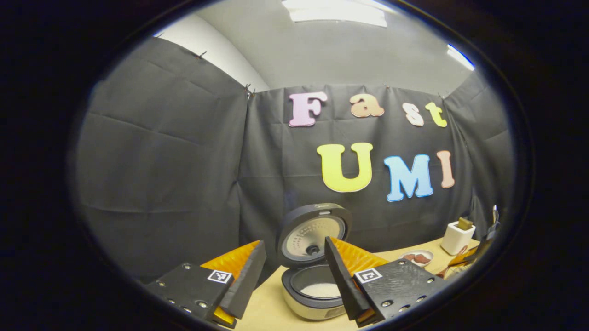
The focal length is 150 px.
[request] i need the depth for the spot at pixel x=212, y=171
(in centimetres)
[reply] 76.6 cm
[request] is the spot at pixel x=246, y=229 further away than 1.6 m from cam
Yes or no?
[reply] No
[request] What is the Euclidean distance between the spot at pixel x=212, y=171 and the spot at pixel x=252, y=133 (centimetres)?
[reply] 45.2 cm
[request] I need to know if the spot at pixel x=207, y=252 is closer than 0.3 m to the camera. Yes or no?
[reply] No
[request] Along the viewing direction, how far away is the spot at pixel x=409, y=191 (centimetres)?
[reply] 70.0 cm
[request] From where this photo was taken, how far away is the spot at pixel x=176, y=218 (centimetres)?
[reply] 48.7 cm
